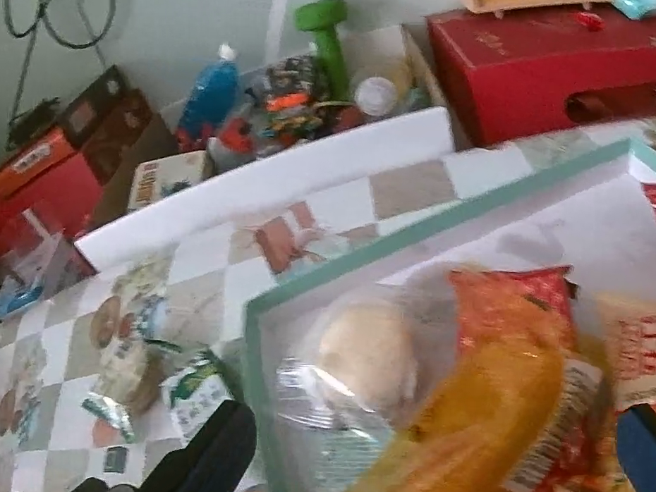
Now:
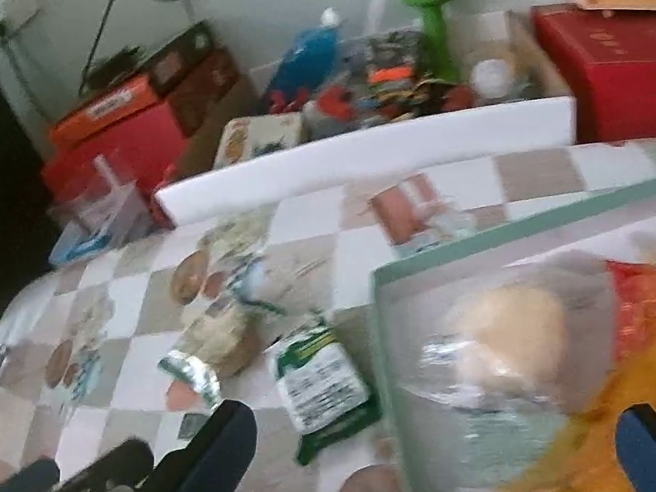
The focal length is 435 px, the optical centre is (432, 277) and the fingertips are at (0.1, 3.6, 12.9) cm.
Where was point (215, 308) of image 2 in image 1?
[122, 349]
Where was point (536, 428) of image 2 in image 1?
[378, 443]
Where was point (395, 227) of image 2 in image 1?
[275, 256]
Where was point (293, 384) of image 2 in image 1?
[182, 414]
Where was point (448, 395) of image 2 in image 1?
[304, 416]
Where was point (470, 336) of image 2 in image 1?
[311, 360]
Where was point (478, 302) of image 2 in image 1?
[329, 325]
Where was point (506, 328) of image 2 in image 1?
[350, 348]
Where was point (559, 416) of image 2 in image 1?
[392, 432]
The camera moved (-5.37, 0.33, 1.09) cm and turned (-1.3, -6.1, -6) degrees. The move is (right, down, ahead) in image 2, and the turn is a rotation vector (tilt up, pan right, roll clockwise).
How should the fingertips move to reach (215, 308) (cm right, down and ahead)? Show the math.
Match in image 1: (122, 349)
Lens distortion: too large to triangulate
Depth ≈ 27.0 cm
Right of the camera ≈ -14.8 cm
Down from the camera ≈ 2.1 cm
Offset = (right, down, depth) - fingertips = (-14.8, 2.1, 27.0) - (0.1, 3.6, 12.9) = (-14.9, -1.5, 14.1) cm
Between the fingers? no
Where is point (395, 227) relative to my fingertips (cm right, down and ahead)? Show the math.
Match in image 1: (275, 256)
Lens distortion: too large to triangulate
Depth ≈ 30.8 cm
Right of the camera = (x - centre x) × depth / focal length = (395 - 432) × 30.8 / 435 = -2.6 cm
Down from the camera = (y - centre y) × depth / focal length = (227 - 277) × 30.8 / 435 = -3.5 cm
Offset = (right, down, depth) - fingertips = (-2.6, -3.5, 30.8) - (0.1, 3.6, 12.9) = (-2.7, -7.1, 17.9) cm
Between the fingers? no
